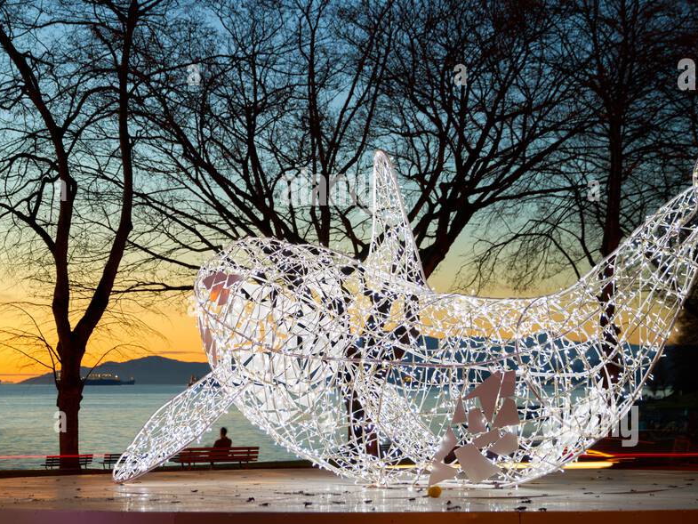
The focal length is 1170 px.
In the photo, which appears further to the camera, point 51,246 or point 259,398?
point 51,246

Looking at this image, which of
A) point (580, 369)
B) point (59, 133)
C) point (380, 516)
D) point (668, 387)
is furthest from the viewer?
point (668, 387)

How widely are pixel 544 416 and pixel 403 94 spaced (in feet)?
38.3

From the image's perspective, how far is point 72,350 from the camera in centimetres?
1949

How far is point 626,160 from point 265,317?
40.8 feet

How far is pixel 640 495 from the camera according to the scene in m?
11.3

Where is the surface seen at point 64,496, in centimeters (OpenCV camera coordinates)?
(-275, 226, 1129)

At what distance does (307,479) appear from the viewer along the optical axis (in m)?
14.8

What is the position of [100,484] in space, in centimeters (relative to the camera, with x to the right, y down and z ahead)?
(-292, 261, 1374)

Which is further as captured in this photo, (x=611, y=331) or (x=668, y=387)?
(x=668, y=387)

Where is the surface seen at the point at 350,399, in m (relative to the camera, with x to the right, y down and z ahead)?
(0.02, 1.51, 12.83)

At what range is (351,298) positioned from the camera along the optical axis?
12242 mm

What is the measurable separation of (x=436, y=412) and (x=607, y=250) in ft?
30.6

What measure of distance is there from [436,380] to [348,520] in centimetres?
294

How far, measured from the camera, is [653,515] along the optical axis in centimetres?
888

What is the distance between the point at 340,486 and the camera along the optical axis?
13.2 metres

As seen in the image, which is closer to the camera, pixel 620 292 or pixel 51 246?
pixel 620 292

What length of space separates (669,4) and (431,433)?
12547 millimetres

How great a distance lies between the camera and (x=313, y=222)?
2157 cm

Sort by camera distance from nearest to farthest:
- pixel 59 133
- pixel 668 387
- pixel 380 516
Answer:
pixel 380 516 → pixel 59 133 → pixel 668 387

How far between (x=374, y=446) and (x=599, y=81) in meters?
7.72

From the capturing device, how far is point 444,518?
8.99m

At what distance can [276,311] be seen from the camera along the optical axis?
1209 centimetres
